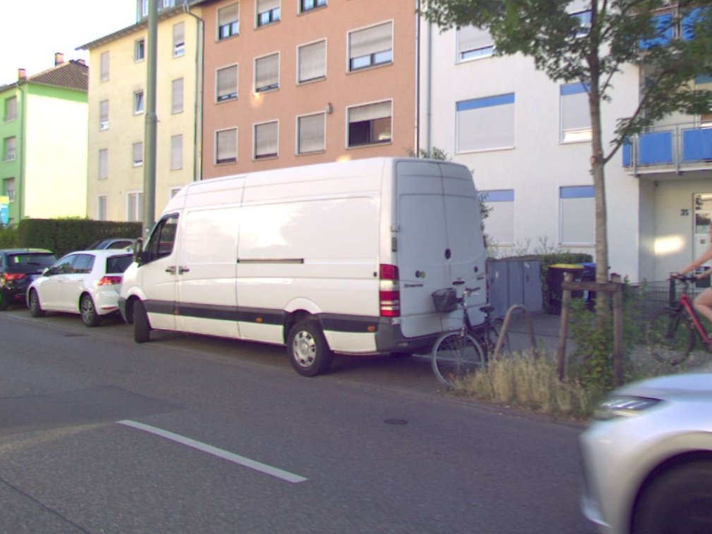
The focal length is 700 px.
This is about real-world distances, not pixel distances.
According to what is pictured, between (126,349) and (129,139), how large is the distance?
28.5 metres

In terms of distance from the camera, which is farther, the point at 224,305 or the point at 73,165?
the point at 73,165

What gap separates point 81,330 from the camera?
573 inches

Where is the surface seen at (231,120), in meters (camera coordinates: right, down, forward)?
(-5.46, -6.32, 31.23)

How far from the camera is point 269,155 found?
2947 centimetres

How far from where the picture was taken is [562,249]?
1949cm

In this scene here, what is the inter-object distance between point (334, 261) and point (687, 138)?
537 inches

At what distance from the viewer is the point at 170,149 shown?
115 feet

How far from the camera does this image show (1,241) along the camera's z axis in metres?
29.0

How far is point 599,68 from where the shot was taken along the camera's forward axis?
22.6ft

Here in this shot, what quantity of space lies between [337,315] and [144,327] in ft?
15.4

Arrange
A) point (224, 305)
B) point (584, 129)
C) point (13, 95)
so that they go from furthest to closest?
point (13, 95)
point (584, 129)
point (224, 305)

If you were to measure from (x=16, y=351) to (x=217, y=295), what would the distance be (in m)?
3.65

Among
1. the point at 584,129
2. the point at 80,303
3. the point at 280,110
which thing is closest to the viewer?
the point at 80,303

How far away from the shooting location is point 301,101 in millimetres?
27734

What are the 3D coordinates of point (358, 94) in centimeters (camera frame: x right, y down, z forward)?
(9, -613, 2541)

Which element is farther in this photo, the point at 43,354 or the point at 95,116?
the point at 95,116

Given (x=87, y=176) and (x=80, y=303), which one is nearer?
(x=80, y=303)

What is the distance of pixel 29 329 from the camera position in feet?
49.1

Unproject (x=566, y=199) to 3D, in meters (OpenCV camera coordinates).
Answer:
(5.98, -1.86, 19.44)

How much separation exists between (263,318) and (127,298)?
3.76 metres

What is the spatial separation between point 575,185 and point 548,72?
1311 cm

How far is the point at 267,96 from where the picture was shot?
2925 centimetres
